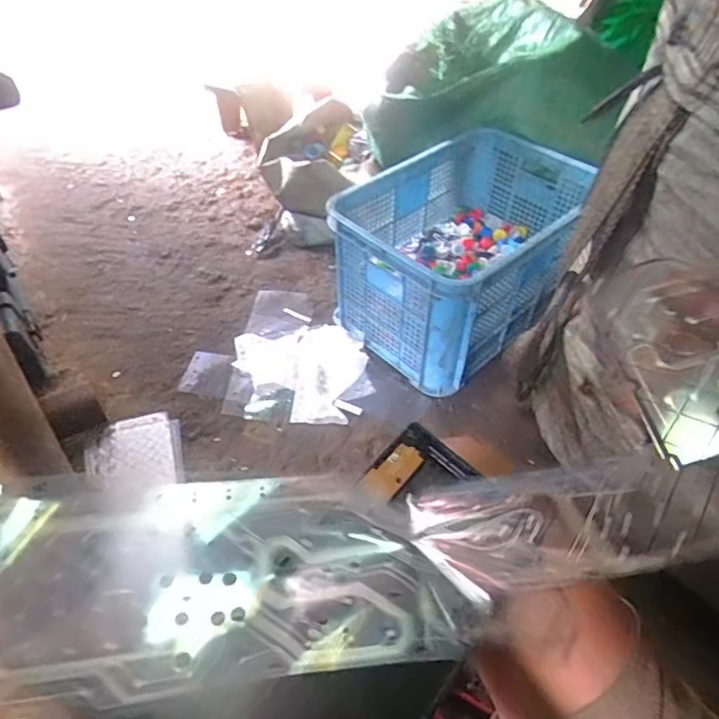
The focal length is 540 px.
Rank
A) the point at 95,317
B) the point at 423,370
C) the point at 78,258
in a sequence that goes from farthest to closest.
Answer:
1. the point at 78,258
2. the point at 95,317
3. the point at 423,370

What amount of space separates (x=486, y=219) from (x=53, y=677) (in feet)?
4.047

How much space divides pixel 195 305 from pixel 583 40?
3.279 feet

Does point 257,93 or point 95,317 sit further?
point 257,93

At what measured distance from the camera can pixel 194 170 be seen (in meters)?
1.629

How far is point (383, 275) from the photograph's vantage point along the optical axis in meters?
0.993

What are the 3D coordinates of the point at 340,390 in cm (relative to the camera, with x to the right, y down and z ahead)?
(-3.9, 6.3, 109.4)

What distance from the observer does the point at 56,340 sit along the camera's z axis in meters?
1.153

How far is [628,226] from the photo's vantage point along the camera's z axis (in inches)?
27.35

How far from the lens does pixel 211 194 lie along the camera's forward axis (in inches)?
62.01

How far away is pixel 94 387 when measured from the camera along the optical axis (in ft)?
3.466

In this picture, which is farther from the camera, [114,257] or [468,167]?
[114,257]

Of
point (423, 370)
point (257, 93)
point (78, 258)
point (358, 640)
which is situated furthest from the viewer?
point (257, 93)

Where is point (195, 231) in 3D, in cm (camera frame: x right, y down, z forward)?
(-45.0, -35.2, 147.1)

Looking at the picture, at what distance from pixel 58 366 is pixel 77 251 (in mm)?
383

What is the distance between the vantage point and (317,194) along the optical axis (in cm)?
136.9

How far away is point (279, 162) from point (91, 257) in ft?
1.726

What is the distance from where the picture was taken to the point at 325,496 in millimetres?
318

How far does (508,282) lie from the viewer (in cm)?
104.2

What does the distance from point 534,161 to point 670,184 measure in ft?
2.050

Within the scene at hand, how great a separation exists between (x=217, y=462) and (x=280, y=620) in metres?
0.759

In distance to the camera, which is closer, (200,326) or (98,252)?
(200,326)

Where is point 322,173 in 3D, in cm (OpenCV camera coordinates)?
(-9.0, -46.0, 132.0)
